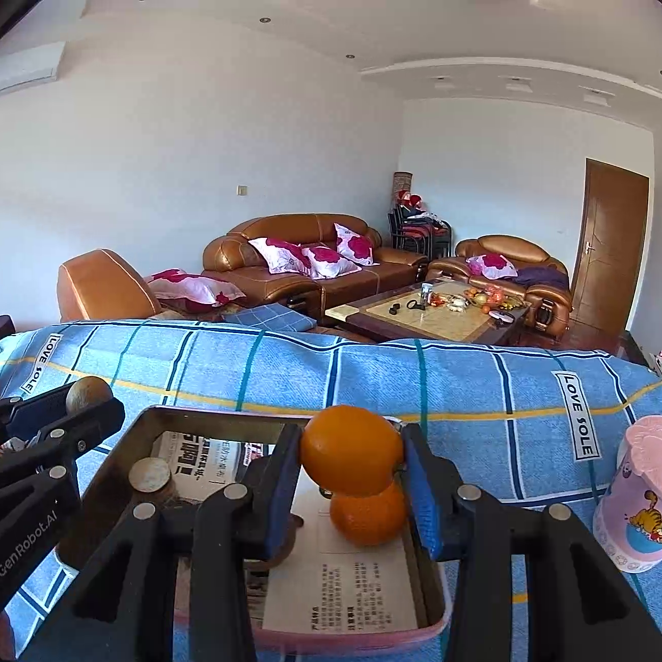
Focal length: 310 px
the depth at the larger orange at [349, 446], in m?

Close to 0.105 m.

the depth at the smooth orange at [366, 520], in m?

Close to 0.157 m.

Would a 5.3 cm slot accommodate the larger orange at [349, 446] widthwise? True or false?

true

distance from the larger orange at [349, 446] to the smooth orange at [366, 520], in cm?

Roughly 8.1 cm.

